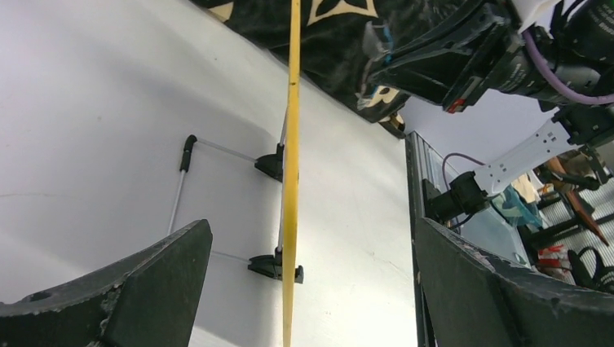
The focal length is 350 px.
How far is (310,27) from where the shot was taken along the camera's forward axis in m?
0.66

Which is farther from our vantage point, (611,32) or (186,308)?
(611,32)

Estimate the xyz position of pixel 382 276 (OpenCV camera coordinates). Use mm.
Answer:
(125, 172, 581)

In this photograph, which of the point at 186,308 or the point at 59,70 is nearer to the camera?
the point at 186,308

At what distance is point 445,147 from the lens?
109.4 cm

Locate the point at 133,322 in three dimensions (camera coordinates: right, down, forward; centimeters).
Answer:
(-4.2, 3.6, 8.5)

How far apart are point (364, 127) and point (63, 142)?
0.62 metres

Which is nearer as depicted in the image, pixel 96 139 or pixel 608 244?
pixel 96 139

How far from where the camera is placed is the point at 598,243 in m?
3.39

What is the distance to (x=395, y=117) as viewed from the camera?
89.8 centimetres

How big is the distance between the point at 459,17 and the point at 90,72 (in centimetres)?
40.1

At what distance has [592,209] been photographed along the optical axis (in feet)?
11.62

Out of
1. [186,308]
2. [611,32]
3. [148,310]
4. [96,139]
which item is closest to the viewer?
[148,310]

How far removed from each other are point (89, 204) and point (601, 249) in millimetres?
4487

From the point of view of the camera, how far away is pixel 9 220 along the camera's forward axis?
0.29 metres

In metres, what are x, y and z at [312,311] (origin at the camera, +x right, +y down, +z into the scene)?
(0.007, 0.176, 0.445)

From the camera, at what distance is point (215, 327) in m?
0.35

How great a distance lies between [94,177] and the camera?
0.35 metres

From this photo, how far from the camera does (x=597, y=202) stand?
3.66 metres

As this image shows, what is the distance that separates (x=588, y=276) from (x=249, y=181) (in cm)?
387.1

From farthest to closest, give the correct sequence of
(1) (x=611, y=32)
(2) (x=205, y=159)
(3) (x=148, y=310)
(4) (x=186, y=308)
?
(2) (x=205, y=159), (1) (x=611, y=32), (4) (x=186, y=308), (3) (x=148, y=310)

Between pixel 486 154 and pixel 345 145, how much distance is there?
0.60m

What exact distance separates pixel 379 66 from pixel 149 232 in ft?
0.93
